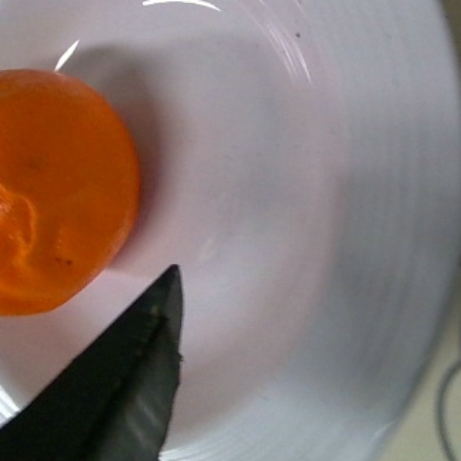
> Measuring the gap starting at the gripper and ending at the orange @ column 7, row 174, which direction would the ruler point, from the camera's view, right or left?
Left.
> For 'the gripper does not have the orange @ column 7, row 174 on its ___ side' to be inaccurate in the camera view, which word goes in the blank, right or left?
Left.
